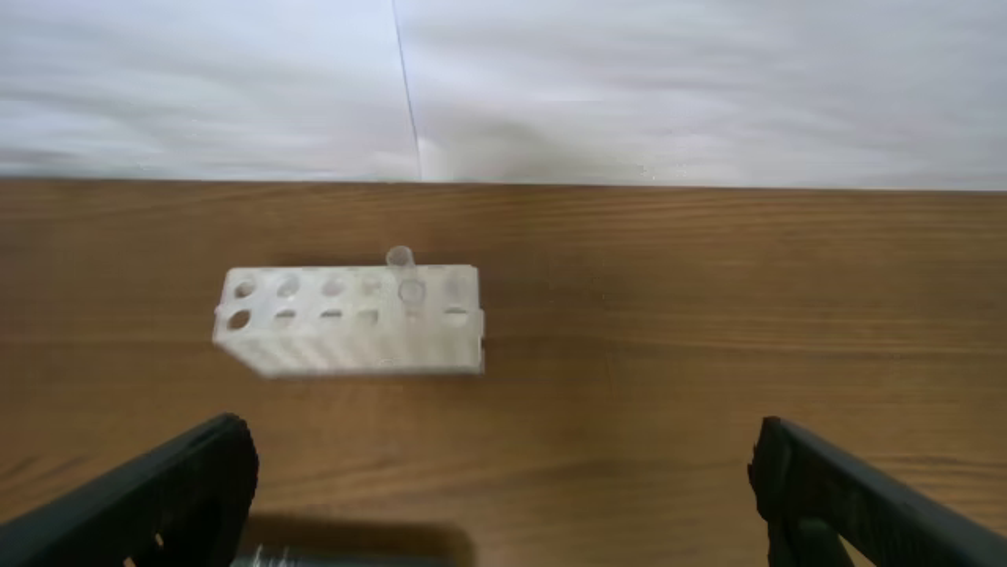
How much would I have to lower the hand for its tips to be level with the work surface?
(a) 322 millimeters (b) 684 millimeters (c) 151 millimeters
(a) 322 millimeters

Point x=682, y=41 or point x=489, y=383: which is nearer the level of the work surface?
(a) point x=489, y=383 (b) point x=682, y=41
(a) point x=489, y=383

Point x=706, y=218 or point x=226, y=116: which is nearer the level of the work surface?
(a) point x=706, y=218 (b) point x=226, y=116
(a) point x=706, y=218

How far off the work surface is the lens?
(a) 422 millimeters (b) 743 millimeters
(a) 422 millimeters

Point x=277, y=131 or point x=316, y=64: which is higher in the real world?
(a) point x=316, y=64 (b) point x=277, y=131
(a) point x=316, y=64

